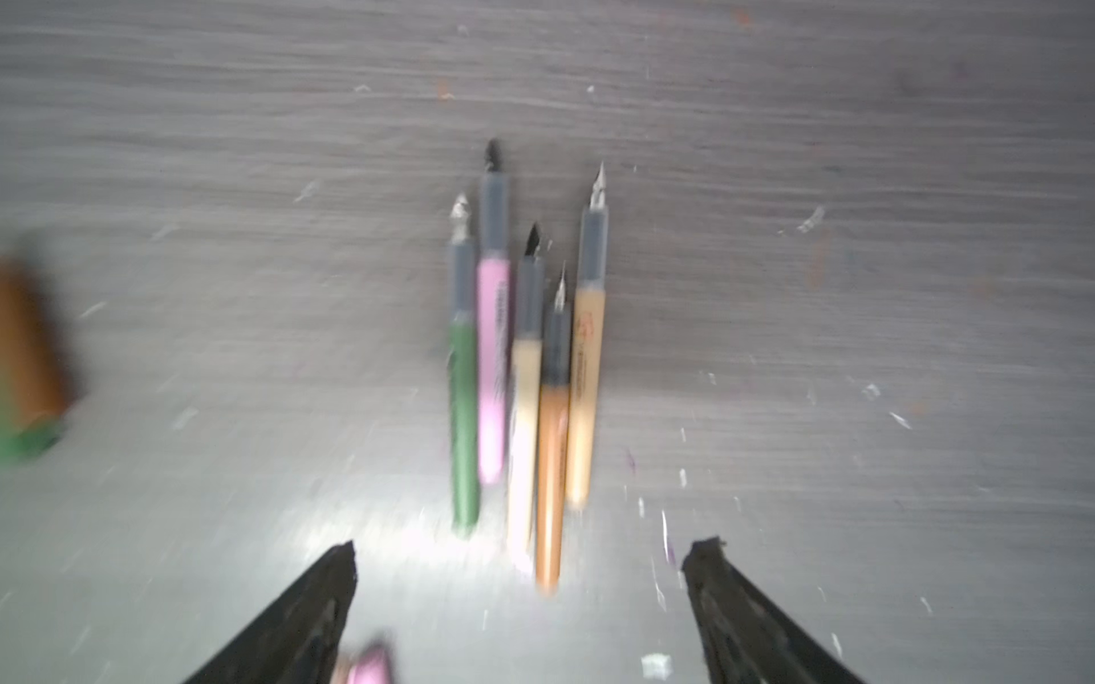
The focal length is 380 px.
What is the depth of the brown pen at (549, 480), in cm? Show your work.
True span ~ 12.3 cm
Edge pixels: (544, 592), (561, 275)
Span in the image = sqrt((561 - 544)**2 + (592 - 275)**2) = 317 px
Distance from the camera = focal length * true span / span in the image = 380 * 12.3 / 317 = 14.7 cm
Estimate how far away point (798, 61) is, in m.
0.15
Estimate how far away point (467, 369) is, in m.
0.15
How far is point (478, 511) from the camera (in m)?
0.16
